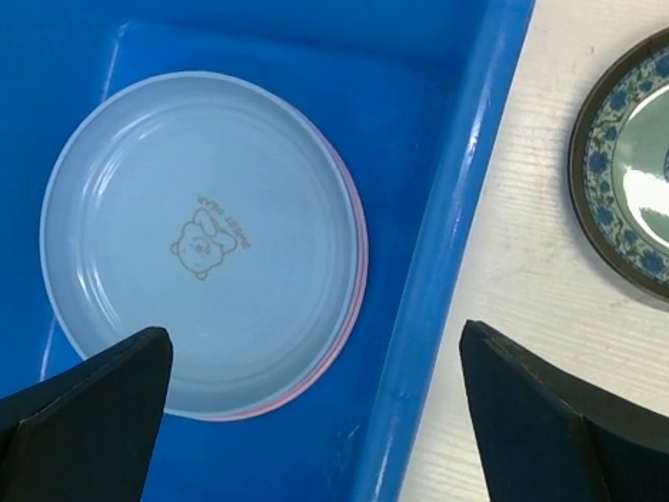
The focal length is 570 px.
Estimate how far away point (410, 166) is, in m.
0.335
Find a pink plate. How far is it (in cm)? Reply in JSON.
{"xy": [363, 248], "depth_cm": 30.7}
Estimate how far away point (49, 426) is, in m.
0.086
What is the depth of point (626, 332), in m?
0.303
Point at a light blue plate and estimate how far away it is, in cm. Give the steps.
Pixel: (203, 238)
Opposite edges: (63, 150), (341, 331)
Size in pixels = sqrt((341 - 63)^2 + (331 - 150)^2) = 332 px
Physical size: about 19.8 cm
Depth = focal length * physical size / size in pixels = 570 * 19.8 / 332 = 34.0 cm
